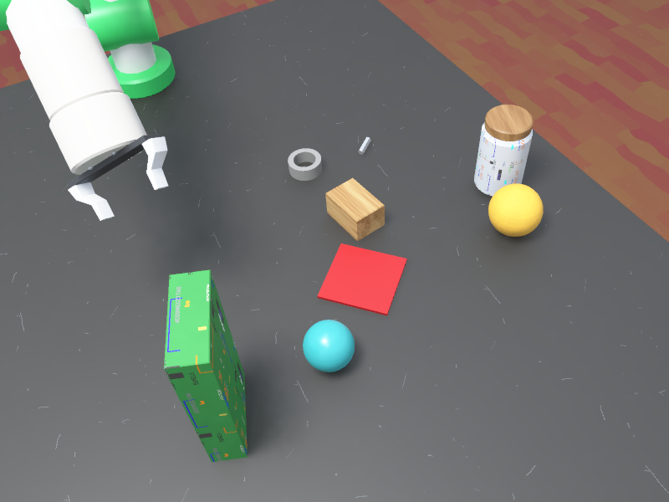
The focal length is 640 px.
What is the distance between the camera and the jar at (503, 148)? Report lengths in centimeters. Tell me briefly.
Depth: 80.1 centimetres.
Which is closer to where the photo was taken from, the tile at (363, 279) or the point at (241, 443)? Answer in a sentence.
The point at (241, 443) is nearer the lens.
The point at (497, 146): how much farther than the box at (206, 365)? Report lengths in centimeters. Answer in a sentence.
The gap is 28.9 centimetres.
